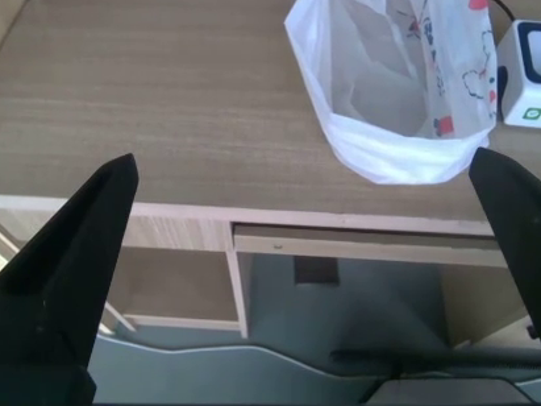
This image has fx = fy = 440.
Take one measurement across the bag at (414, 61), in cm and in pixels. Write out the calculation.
True size ≈ 18.2 cm
Edges: (298, 61), (496, 61)
Apparent size = 496 − 298 = 198 px
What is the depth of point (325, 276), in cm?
110.3
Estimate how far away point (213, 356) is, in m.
1.003
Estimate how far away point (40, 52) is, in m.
0.550
